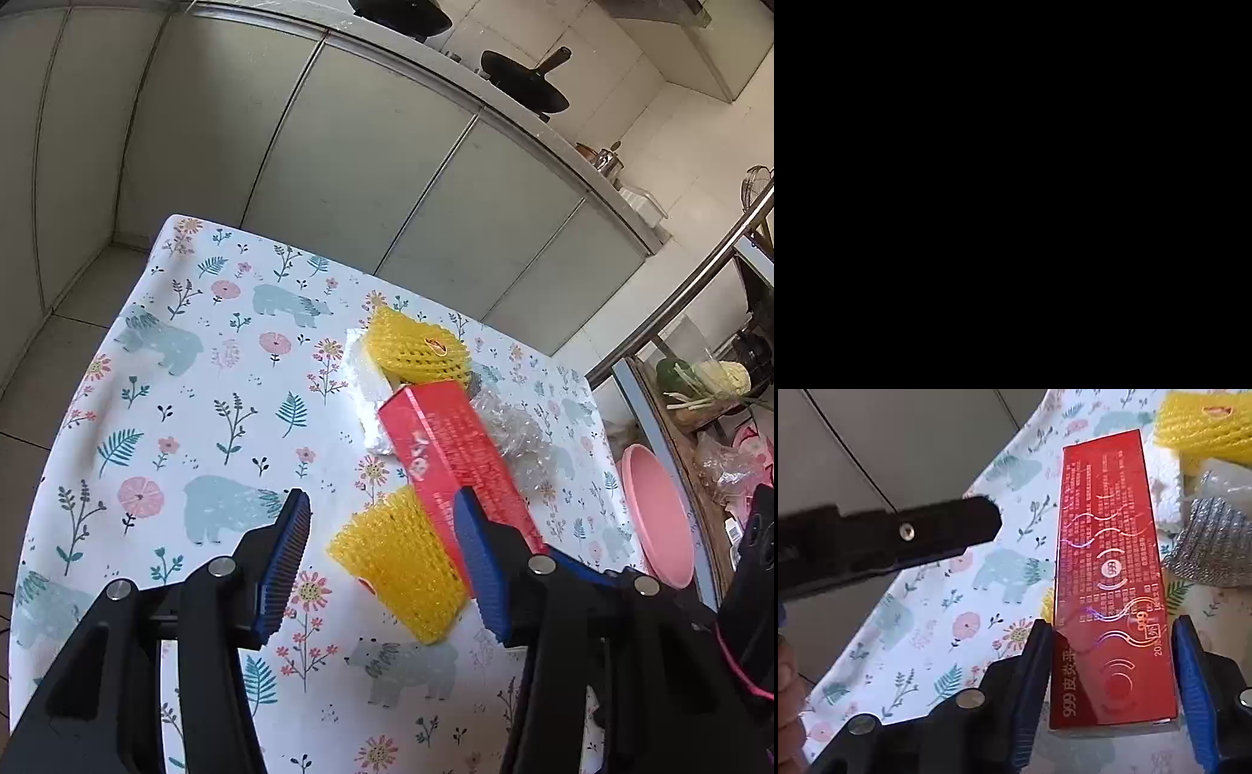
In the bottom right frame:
From the camera, how far is the red box at pixel <1110, 581> in cm?
12.5
please estimate depth for the point at <870, 685>
In cm, please.
25.9
Estimate the camera's range to the point at <1060, 689>. In cm, please.
11.4
From the camera's point of view, how much farther is the point at <907, 694> than the point at <1247, 437> in cm?
6.0
How much distance separates the camera from the point at <1064, 682> in cm?
11.5
